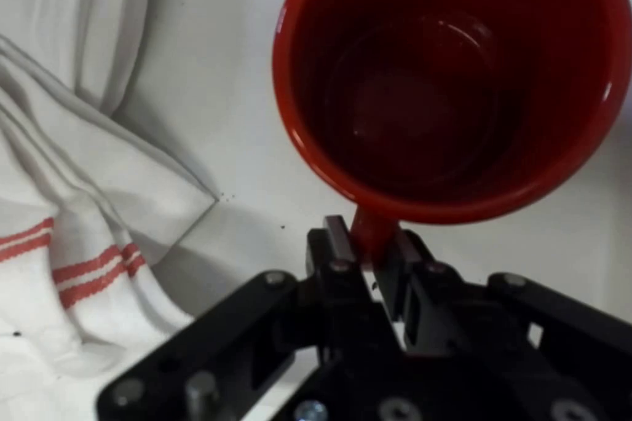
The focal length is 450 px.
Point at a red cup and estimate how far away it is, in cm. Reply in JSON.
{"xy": [451, 78], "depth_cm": 16.2}
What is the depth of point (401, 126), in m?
0.17
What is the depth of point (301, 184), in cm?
21.8
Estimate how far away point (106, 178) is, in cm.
22.5
